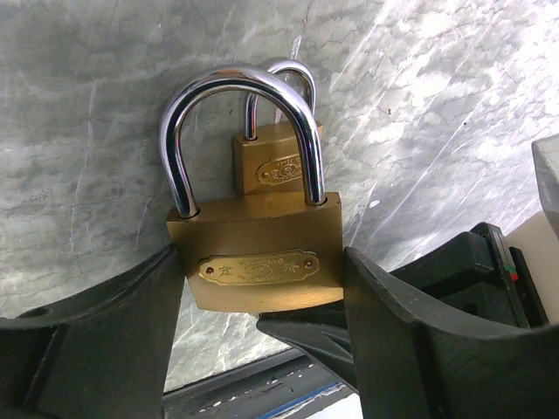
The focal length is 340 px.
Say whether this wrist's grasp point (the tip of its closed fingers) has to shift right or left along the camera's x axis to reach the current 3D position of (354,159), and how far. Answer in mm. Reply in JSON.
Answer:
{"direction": "right", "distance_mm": 45}

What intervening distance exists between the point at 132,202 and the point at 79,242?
24mm

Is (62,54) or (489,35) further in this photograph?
(489,35)

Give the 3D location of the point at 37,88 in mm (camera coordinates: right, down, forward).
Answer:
(-66, -34, 93)

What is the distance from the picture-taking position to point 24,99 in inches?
3.66

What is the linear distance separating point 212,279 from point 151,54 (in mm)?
85

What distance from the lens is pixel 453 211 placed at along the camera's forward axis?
27.3cm

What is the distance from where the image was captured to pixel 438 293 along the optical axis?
0.156 metres

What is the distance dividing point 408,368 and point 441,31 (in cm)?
15.1

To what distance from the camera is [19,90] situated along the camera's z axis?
0.091 meters

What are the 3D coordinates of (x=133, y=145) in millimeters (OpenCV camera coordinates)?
(-49, -23, 115)

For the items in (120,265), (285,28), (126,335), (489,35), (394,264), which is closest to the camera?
(126,335)

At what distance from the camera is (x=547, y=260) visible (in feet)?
0.455

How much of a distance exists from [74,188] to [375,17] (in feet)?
0.420

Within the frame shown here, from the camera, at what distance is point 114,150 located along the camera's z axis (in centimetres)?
11.3

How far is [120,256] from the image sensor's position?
0.139 metres

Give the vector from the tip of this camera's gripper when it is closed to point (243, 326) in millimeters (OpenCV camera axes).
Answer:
(-16, 55, 66)

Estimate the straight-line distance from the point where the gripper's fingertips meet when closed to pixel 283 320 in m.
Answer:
0.056

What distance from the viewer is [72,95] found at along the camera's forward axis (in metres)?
0.098

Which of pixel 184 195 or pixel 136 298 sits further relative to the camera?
pixel 184 195

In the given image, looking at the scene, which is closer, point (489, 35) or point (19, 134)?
point (19, 134)

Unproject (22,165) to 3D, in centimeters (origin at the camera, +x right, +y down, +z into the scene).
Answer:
(-7.7, -1.4, 10.2)

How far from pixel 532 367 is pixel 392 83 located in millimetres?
143

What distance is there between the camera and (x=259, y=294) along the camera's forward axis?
143mm

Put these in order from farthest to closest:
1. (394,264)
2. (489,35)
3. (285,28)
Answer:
(394,264), (489,35), (285,28)

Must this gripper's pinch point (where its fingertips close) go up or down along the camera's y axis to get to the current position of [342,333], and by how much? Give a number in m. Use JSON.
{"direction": "down", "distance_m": 0.044}

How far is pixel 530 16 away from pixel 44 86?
0.228m
